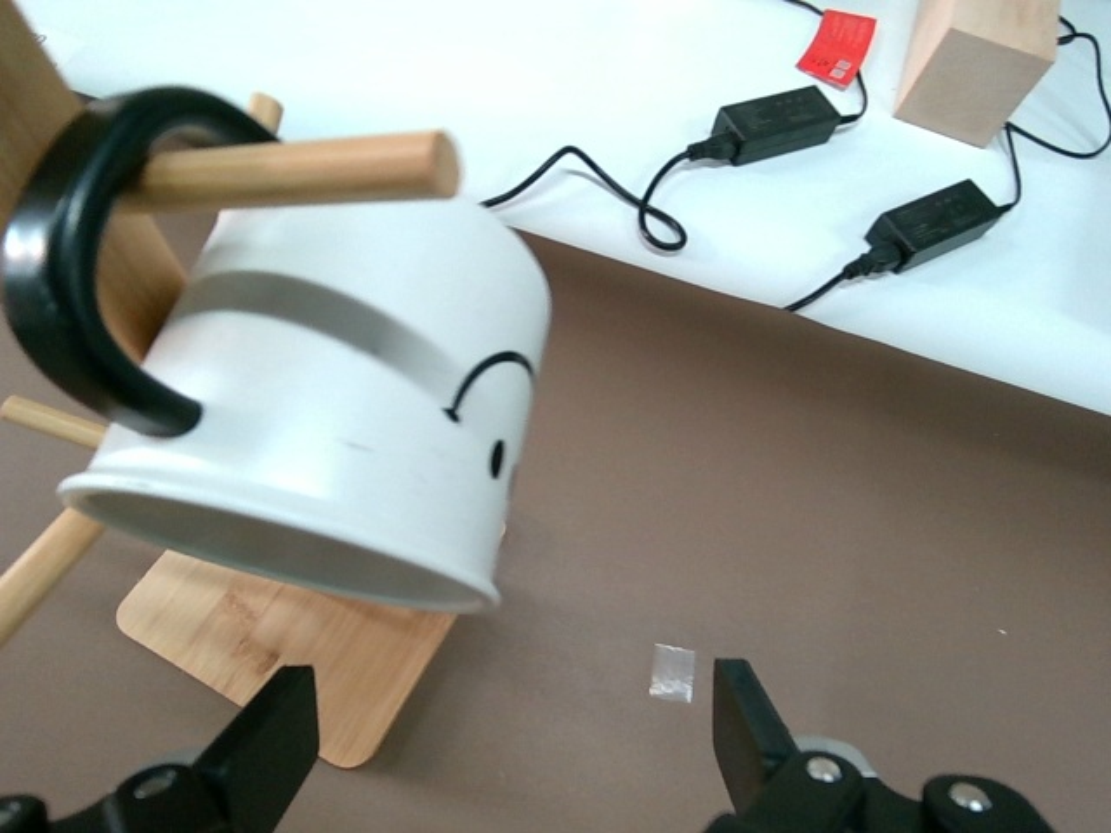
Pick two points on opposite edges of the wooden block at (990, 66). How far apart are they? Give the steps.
Actual size ≈ 12.8 cm
Endpoints: (909, 46), (1041, 79)
Size in pixels = √((1041 − 909)² + (79 − 46)²) = 136 px
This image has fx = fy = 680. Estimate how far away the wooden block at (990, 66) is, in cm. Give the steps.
Distance = focal length × actual size ÷ size in pixels = 680 × 12.8 ÷ 136 = 64.0 cm
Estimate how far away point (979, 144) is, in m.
0.643
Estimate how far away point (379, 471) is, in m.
0.131
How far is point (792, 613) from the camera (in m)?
0.413
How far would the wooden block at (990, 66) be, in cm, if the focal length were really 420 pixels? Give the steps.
Distance = focal length × actual size ÷ size in pixels = 420 × 12.8 ÷ 136 = 39.5 cm
